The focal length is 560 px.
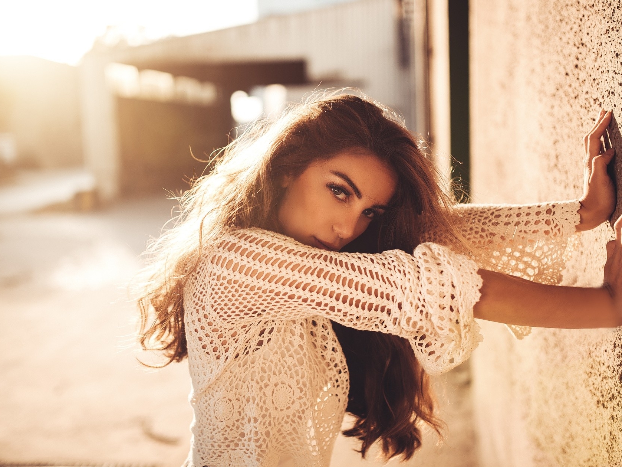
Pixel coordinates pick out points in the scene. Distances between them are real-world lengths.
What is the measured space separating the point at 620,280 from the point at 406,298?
1.34 ft

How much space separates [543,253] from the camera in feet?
4.61

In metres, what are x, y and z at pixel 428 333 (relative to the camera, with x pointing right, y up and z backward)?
(0.24, -0.21, -1.15)

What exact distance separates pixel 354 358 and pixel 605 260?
81 cm

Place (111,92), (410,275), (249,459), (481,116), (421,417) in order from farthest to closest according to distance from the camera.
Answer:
(111,92)
(481,116)
(421,417)
(249,459)
(410,275)

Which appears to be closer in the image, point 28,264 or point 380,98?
point 28,264

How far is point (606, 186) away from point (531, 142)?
0.65 m

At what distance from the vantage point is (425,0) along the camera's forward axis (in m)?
4.98

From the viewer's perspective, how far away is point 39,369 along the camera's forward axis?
458 centimetres

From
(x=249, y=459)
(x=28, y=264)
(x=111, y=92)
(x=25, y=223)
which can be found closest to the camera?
(x=249, y=459)

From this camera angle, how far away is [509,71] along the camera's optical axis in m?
2.15

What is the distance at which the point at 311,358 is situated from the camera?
4.92 ft

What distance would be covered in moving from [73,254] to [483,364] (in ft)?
25.0

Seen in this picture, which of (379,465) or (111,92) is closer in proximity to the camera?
(379,465)

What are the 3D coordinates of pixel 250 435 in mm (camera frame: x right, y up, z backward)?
(-156, -519, -1440)

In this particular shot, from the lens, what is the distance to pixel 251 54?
1464cm

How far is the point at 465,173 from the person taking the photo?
158 inches

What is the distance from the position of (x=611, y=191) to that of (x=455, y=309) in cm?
45

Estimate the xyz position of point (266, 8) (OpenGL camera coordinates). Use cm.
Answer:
(-204, 1028, -2568)

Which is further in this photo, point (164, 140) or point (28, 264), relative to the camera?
point (164, 140)

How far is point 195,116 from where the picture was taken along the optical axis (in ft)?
75.4

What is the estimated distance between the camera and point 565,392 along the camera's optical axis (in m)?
1.53

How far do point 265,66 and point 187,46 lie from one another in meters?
2.45
